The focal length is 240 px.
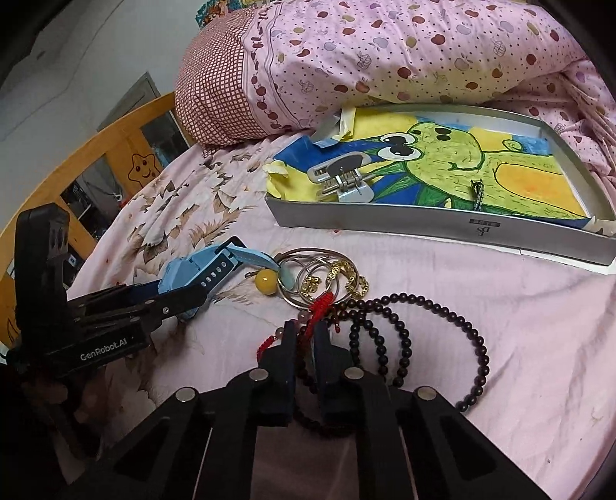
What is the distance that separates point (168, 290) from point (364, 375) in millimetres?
160

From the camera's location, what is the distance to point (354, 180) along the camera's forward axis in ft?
0.651

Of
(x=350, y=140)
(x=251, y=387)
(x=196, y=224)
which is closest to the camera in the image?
(x=251, y=387)

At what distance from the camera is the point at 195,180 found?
38.0cm

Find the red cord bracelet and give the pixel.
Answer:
[320, 308]

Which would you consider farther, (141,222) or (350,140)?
(141,222)

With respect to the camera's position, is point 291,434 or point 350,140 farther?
point 350,140

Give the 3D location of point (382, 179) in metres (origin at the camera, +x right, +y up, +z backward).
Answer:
(0.081, 0.091, -0.223)

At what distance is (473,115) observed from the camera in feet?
0.729

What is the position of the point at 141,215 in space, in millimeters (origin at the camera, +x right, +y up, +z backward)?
(-314, 102, -370)

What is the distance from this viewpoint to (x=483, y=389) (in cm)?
8.5

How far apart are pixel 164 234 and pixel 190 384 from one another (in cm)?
24.0

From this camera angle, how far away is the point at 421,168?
8.45 inches

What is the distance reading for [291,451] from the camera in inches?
3.85

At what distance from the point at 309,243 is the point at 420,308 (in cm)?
10.3

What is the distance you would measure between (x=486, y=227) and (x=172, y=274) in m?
0.242

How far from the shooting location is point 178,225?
294 mm

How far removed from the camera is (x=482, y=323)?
107 millimetres
